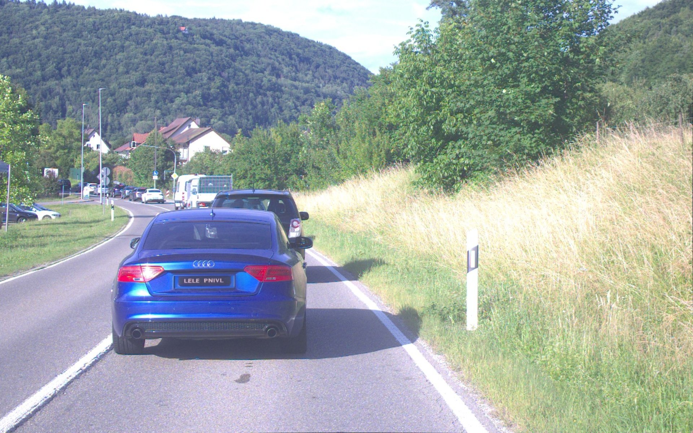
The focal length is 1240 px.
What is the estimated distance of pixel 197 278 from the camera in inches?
425

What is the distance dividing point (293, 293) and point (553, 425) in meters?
3.48

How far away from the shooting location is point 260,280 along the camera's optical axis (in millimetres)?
10785

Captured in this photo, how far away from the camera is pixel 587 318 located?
11.0 meters

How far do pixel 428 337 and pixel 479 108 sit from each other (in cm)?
2259

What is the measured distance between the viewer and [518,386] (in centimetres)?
939

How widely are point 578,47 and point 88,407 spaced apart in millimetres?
27236

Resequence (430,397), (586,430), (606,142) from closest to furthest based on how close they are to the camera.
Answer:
(586,430), (430,397), (606,142)

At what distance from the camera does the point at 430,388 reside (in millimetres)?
9814

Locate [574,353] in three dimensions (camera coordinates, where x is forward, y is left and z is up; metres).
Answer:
(10.06, -1.87, -1.15)

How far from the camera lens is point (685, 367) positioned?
9288mm

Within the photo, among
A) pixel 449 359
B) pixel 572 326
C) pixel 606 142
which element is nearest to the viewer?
pixel 572 326

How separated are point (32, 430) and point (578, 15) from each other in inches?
1110

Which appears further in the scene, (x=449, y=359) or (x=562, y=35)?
(x=562, y=35)

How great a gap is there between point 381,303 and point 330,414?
29.1 ft

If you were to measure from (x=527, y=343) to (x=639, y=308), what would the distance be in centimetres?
115

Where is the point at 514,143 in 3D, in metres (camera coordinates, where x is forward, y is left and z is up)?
(34.21, -4.70, 1.87)

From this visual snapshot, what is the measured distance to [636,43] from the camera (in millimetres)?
34454

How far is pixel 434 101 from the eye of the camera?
40400 mm

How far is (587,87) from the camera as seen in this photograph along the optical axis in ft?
112

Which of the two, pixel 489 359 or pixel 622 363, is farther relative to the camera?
pixel 489 359

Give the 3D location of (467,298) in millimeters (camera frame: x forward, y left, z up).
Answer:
(14910, -1483, -1031)
